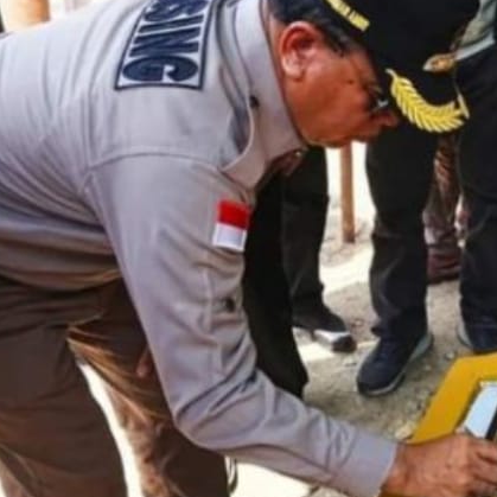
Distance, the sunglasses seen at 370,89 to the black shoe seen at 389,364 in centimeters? 171 cm
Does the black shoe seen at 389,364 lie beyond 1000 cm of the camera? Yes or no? no
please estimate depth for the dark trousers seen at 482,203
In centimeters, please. 428 cm
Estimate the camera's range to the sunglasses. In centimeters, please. 274 cm
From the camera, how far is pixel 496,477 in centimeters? 285 cm
